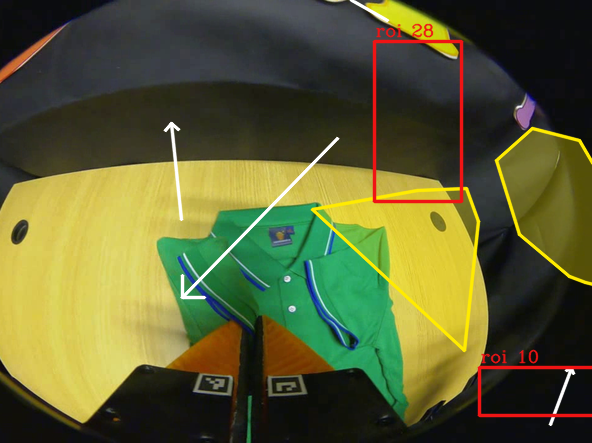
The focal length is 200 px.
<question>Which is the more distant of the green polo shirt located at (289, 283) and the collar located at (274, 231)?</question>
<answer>the collar</answer>
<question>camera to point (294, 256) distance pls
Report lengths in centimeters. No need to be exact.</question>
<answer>24 cm</answer>
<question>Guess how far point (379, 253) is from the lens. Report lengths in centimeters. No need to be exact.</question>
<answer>28 cm</answer>
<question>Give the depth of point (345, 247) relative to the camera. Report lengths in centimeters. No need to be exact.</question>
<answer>26 cm</answer>
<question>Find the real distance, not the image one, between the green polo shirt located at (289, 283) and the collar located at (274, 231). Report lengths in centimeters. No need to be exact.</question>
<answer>8 cm</answer>
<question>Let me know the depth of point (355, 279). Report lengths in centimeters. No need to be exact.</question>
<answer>24 cm</answer>
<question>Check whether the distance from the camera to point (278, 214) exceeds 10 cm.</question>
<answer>yes</answer>
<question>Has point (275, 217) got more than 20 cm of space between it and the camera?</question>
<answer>yes</answer>
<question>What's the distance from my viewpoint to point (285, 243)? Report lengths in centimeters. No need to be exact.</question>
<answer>24 cm</answer>
